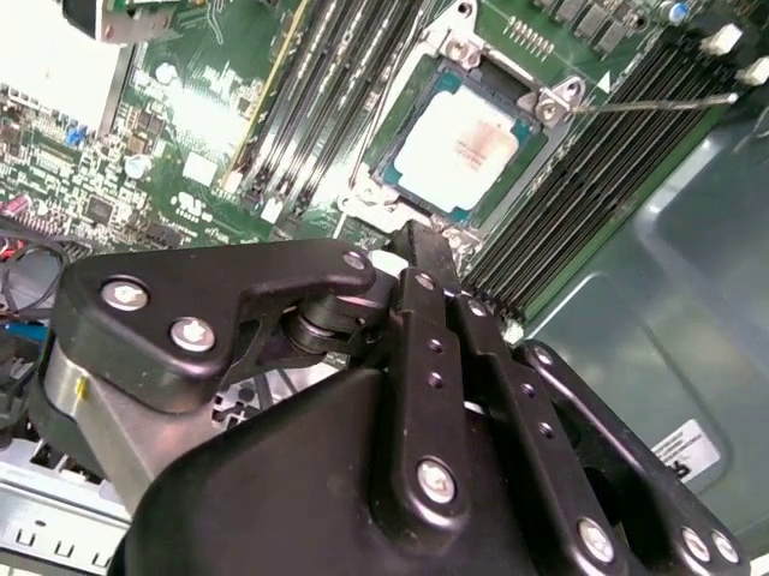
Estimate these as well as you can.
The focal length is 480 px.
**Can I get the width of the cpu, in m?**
approx. 0.043 m

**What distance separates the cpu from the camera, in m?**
approx. 0.204 m

